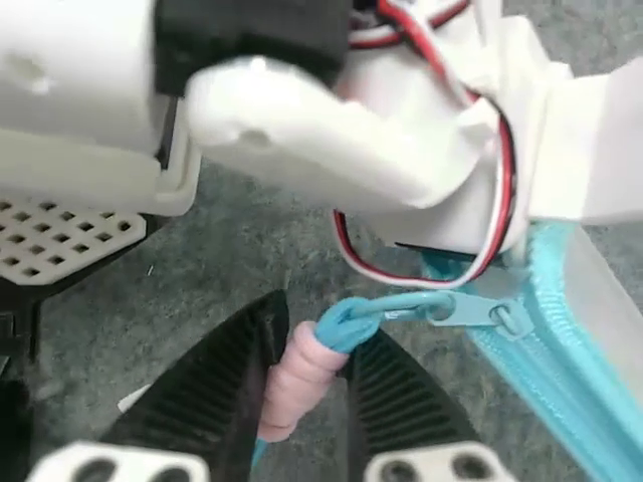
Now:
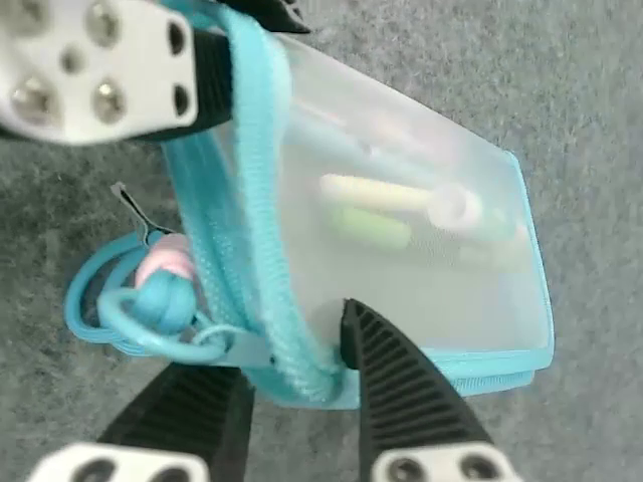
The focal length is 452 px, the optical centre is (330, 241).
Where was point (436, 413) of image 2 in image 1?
on the gripper
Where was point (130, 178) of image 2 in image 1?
[382, 262]
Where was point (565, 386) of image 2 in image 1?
out of view
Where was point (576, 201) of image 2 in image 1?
out of view
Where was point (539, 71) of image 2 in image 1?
out of view
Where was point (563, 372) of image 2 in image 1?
out of view
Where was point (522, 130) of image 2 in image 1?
out of view
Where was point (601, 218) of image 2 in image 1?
out of view
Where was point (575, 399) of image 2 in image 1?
out of view
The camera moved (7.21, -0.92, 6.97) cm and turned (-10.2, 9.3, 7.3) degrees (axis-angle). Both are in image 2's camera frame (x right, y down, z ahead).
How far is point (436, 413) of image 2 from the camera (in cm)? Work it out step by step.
Match in image 1: it moves with the camera, so can't triangulate
Depth ≈ 8.9 cm
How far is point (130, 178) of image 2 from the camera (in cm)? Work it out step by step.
Match in image 1: (382, 262)
Lens distortion: small
With the camera's turn undone = (382, 262) rotated by (10.2, -9.3, -7.3) degrees = (306, 179)
Parallax in x = 306 − 130 = 176 px
Pixels from centre = 306 − 330 = -24 px
Depth = (focal length × move right − pixels from centre × move ahead) / parallax = (452 × 7.21 − (-24) × 6.97) / 176 = (3258.92 − (-167.28)) / 176 = 3426.2 / 176 = 19.5 cm
